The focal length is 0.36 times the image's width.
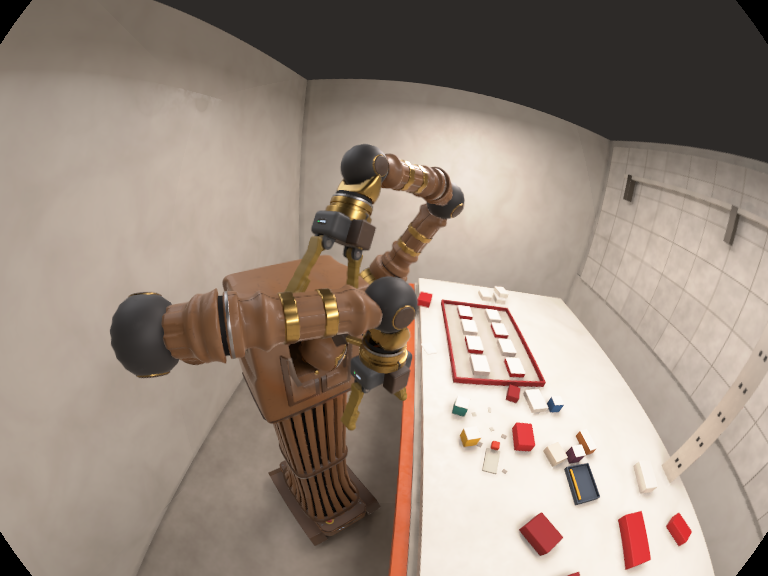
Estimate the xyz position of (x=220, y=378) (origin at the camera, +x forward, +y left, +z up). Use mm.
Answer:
(1750, 1243, -688)

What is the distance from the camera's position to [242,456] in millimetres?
1461

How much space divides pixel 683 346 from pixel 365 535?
8.623 ft

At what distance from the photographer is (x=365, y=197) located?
0.37 meters

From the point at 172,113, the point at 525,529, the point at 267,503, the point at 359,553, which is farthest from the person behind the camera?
the point at 267,503

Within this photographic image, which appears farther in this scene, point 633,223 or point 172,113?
point 633,223

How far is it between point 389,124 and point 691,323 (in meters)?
3.31

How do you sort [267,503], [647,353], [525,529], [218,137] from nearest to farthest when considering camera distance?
[525,529] < [267,503] < [218,137] < [647,353]

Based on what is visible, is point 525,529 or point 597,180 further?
point 597,180

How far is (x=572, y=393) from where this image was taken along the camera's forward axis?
3.837 ft

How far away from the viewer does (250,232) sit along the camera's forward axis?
6.599ft

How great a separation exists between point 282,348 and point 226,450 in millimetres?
1635

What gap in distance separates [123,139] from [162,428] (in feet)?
4.97

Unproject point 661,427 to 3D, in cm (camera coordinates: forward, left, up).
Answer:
(119.3, -227.9, -114.6)

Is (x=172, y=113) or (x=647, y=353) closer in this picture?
(x=172, y=113)

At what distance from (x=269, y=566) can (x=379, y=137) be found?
3.58 m

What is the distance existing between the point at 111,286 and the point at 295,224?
2311 mm

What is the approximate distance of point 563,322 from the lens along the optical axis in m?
1.84

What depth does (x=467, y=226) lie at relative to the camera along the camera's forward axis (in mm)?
2897

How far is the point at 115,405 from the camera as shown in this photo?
75.5 cm

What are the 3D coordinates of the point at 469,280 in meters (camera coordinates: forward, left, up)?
(3.186, -1.028, 0.090)

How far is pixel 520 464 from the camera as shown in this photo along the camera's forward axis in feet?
2.72

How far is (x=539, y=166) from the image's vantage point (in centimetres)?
248.3
